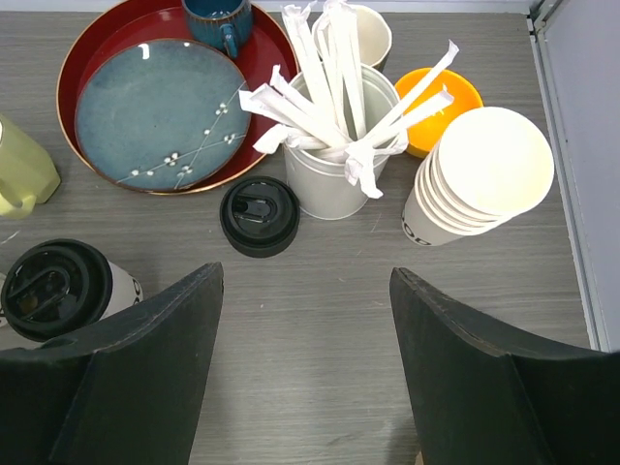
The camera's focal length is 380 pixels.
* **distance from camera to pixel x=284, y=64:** 509 mm
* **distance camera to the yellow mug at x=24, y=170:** 389 mm
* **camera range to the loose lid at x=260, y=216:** 409 mm
